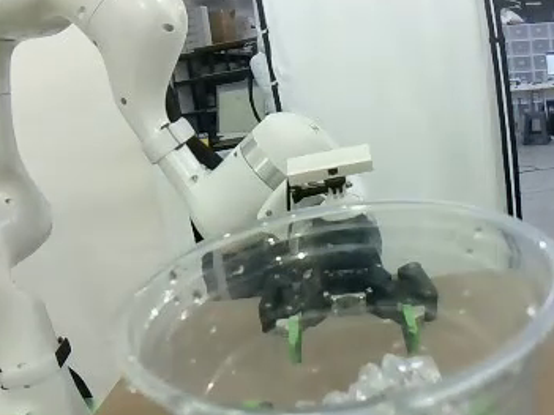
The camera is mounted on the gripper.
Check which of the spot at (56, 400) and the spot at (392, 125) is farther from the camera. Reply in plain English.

The farther one is the spot at (392, 125).

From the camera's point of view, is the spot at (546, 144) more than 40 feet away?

no

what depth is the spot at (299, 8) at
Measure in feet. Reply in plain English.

Its depth is about 6.9 feet.

